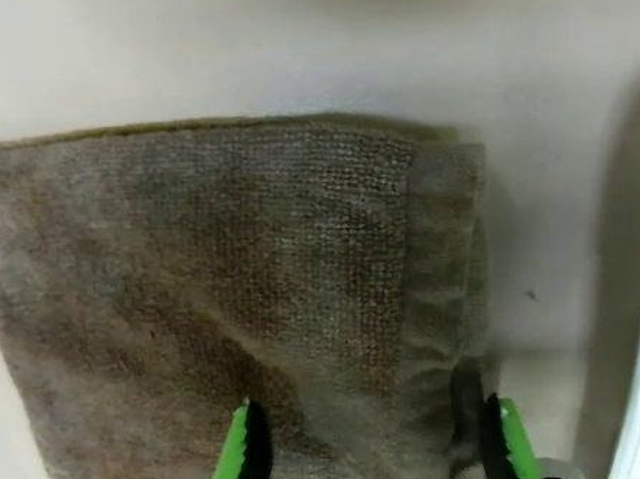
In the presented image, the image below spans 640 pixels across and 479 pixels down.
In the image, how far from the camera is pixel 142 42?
0.136 metres

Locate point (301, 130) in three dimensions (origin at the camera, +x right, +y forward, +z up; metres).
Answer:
(-0.005, 0.128, 0.027)

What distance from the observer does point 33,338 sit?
0.160 meters

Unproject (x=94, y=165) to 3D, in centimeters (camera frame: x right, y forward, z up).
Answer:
(-6.3, 13.7, 2.1)

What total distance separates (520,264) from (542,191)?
22 millimetres

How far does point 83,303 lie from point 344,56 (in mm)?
105

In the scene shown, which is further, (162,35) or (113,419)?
(113,419)

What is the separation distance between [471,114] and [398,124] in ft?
0.064

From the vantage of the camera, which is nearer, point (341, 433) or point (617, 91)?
point (617, 91)

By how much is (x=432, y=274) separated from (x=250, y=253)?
0.153ft

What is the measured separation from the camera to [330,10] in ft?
0.420

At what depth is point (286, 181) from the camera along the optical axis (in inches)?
5.14

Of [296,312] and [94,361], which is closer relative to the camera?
[296,312]

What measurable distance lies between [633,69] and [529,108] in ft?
0.108

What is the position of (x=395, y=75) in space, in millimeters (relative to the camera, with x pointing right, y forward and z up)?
(19, 131, 42)

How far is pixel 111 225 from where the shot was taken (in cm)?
14.1

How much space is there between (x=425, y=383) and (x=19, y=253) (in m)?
0.129

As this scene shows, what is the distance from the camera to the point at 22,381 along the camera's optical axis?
16.9 cm

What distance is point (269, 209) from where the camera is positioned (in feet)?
0.437

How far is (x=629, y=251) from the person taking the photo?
13.7 centimetres

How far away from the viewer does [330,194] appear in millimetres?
128
